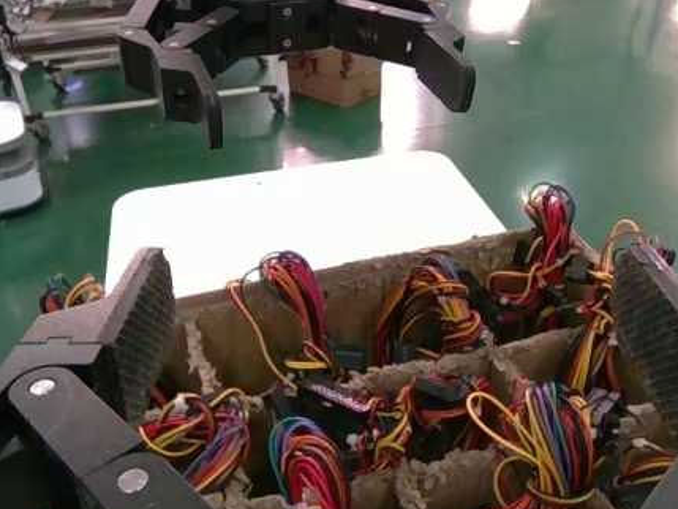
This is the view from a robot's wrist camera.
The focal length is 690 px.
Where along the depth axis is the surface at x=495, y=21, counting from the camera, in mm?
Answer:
Somewhere near 4062 mm.
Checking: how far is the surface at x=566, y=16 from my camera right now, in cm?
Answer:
403.7 cm, roughly.
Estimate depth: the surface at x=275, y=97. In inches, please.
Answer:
Depth: 127.9 in.
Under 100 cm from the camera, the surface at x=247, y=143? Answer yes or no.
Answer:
No.
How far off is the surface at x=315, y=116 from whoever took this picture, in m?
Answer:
I'd say 3.100 m.
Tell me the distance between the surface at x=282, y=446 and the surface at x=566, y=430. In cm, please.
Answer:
That's roughly 13.8 cm.
